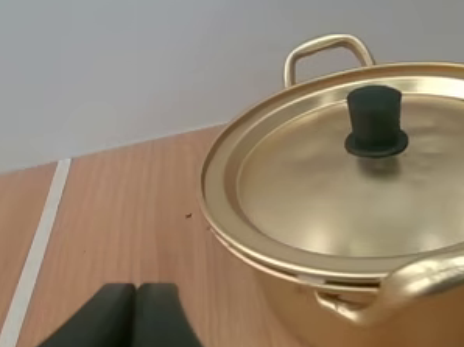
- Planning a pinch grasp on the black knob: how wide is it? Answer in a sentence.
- It's about 0.020m across.
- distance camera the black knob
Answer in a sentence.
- I'd estimate 0.264m.
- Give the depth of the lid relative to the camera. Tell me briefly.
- Around 0.259m.
